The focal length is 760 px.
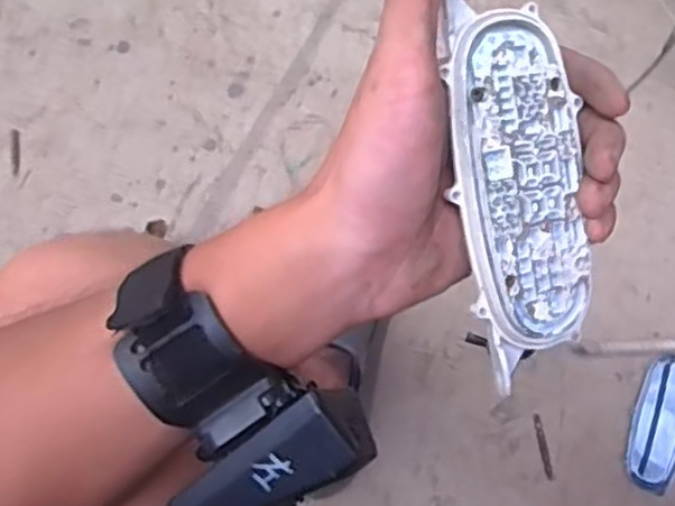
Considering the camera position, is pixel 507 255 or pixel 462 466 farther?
pixel 462 466

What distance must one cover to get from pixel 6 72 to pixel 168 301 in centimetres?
72.9

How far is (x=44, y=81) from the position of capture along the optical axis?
0.887m

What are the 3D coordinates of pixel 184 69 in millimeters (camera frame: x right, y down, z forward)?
(-161, -204, 867)

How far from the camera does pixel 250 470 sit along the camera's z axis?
0.934ft

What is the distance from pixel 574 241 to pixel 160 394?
0.155 metres

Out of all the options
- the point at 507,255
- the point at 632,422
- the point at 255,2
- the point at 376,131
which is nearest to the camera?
the point at 376,131

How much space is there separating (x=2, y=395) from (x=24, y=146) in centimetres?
65.5

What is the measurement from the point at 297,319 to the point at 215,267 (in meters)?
0.033

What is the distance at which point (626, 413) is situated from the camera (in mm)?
722

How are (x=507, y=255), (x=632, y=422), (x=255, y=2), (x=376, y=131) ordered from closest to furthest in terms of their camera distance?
(x=376, y=131)
(x=507, y=255)
(x=632, y=422)
(x=255, y=2)

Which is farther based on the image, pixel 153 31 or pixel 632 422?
pixel 153 31

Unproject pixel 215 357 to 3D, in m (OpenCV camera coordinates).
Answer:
(-0.038, 0.034, 0.273)

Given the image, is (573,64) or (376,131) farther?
(573,64)

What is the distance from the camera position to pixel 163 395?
0.277 meters

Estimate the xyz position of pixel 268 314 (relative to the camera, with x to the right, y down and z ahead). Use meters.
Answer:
(-0.021, 0.020, 0.274)

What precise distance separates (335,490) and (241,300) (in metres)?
0.535

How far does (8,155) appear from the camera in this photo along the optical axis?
0.879 meters

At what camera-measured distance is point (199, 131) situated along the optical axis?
86.0 centimetres

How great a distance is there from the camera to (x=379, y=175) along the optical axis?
25.2 cm

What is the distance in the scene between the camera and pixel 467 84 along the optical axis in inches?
10.49

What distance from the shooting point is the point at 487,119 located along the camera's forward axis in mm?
267

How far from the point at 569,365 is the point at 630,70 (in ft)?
1.081
